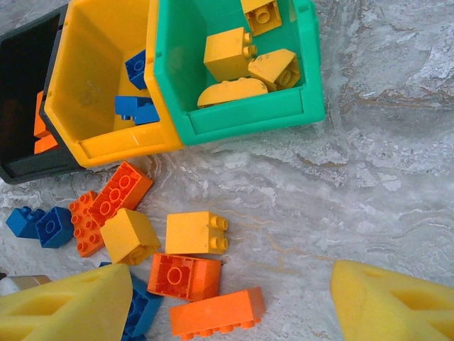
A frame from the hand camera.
[request] Would pushing the yellow-orange lego at <130, 237> toward the gripper mean moving it leftward in the camera's view?
[reply] no
[request] Where would you grab the yellow bin at <104, 31>, its right or left side, to pull it in toward the middle of the image?
[reply] right
